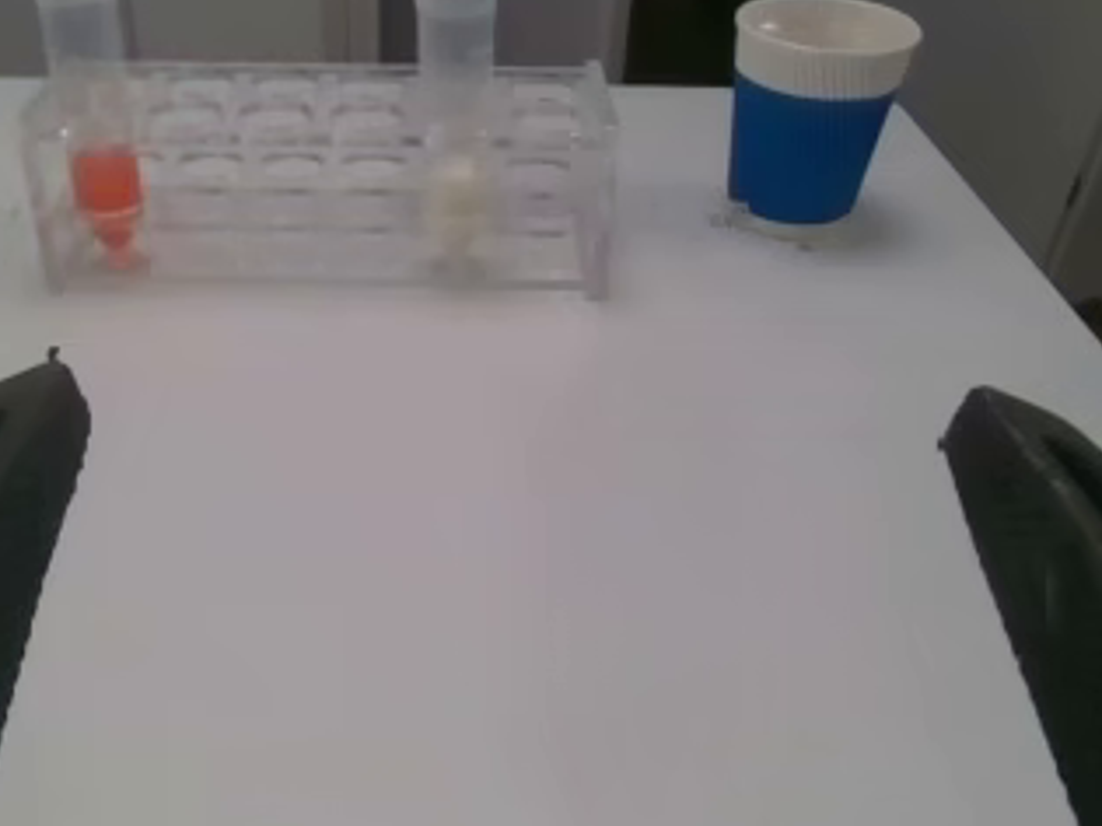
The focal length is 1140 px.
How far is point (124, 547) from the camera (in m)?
0.362
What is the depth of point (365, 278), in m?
0.484
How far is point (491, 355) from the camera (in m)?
0.445
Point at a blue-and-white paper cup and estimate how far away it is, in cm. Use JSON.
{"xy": [823, 47], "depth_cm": 50.6}
